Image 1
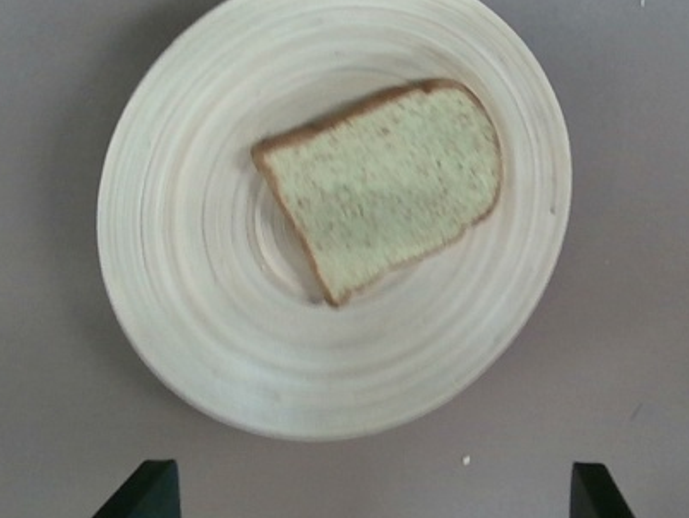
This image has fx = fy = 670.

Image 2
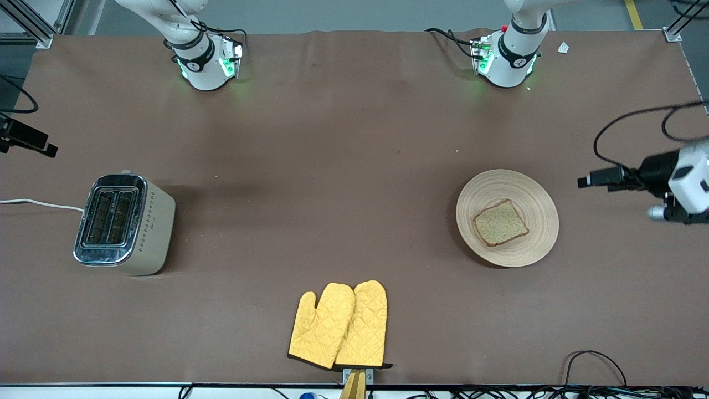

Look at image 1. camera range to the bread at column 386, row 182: 42 cm
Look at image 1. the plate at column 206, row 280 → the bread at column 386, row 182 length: 13 cm
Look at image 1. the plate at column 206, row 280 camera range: 42 cm
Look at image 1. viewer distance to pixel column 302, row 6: 37 cm
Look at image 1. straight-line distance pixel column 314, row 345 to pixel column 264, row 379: 4 cm
